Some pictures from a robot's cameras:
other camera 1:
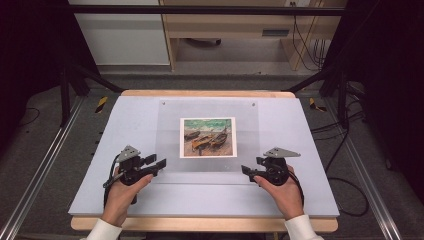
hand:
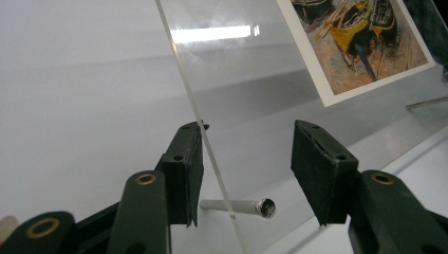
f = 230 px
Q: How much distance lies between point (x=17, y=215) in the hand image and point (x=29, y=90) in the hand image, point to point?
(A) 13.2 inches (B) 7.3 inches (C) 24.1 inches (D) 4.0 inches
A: D
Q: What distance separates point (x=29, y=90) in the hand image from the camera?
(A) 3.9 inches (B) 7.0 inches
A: B
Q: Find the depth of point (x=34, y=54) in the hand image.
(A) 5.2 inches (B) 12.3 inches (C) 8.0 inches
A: C
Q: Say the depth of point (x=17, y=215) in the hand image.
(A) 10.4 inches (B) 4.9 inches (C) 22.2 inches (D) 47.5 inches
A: B
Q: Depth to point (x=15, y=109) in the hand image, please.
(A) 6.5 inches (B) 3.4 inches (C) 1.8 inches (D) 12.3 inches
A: A
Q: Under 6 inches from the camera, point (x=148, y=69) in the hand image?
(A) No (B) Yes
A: A
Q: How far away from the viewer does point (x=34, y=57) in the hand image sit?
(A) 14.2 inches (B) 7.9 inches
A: B
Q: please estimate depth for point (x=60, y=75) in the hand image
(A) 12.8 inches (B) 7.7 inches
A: B
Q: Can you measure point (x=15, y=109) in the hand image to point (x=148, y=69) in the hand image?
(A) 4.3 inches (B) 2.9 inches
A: A
